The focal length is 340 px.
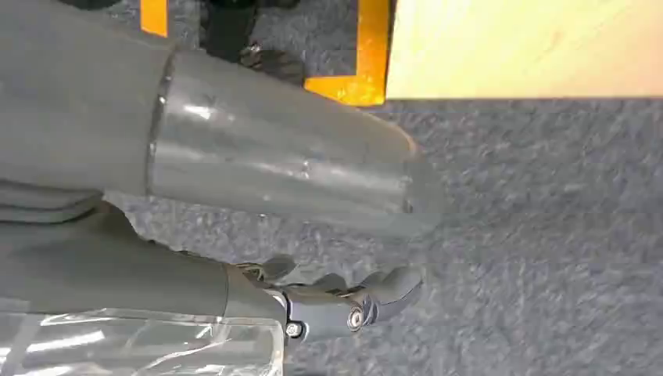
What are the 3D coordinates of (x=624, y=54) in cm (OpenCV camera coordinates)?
(38.2, -17.8, 43.8)

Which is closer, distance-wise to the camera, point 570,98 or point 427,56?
point 427,56

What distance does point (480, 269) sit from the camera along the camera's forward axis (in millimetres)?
683

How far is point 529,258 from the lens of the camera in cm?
67.3

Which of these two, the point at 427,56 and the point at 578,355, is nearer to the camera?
the point at 427,56

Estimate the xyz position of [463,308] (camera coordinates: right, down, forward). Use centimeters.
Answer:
(26.9, 24.1, 69.0)

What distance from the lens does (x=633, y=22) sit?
35.0cm

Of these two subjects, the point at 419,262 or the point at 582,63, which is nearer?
the point at 582,63

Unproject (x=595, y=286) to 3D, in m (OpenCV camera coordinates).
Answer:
(0.525, 0.191, 0.668)

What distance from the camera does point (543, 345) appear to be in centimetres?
67.9

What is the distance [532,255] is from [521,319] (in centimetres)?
13.3

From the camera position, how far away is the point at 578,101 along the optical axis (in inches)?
25.69

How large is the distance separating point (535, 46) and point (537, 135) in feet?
0.972

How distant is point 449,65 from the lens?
48.8 cm

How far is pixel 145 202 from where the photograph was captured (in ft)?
2.509

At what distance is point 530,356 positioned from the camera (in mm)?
682

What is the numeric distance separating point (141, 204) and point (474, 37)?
73.8 cm

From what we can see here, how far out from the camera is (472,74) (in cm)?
53.0

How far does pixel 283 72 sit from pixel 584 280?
2.410 feet

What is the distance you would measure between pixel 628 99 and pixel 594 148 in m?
0.111

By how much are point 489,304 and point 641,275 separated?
0.299 m
